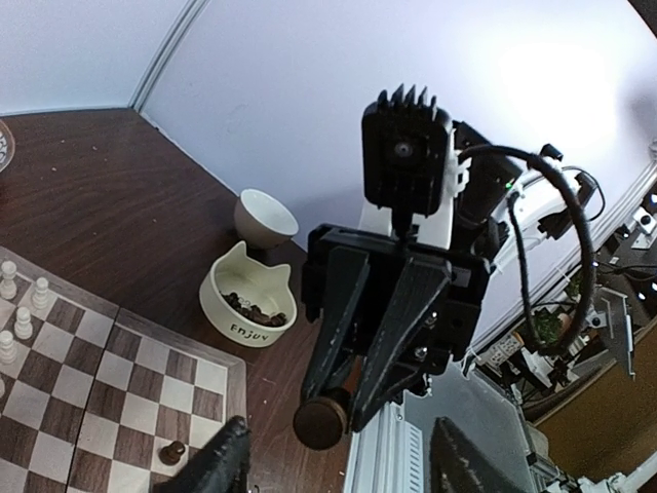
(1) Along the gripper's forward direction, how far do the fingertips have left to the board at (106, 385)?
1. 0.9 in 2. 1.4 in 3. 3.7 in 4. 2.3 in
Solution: 3.
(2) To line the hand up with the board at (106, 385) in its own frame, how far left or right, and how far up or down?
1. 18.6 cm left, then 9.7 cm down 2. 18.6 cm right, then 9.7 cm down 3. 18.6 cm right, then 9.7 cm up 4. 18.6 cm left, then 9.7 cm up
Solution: 1.
